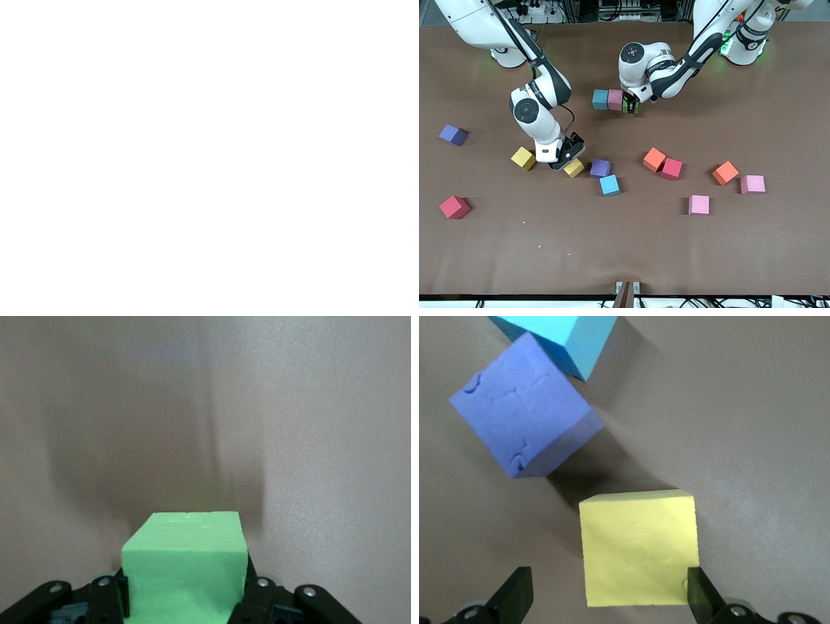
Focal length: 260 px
Query: Does the point at (792, 412) lie farther from the camera than the purple block @ (520, 420)? Return a boolean.
Result: true
Query: the yellow block @ (638, 547) further from lens than the point at (629, 485)
Return a boolean.
Result: false
Query: what is distance between the light blue block @ (554, 333) and the yellow block @ (638, 547)
Tell me briefly.
Result: 5.1 inches
